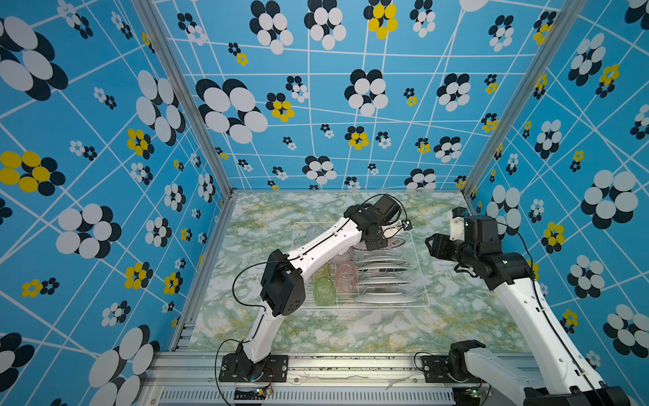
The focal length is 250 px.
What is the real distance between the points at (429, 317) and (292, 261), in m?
0.591
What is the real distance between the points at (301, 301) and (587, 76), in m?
0.956
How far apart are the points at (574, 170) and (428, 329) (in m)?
0.640
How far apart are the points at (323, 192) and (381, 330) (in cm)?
67.9
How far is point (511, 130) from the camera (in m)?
0.958
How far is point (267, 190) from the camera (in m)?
1.249
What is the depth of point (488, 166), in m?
1.098
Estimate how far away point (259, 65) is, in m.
0.835
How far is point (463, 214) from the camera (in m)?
0.664
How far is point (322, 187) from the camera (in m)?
1.259
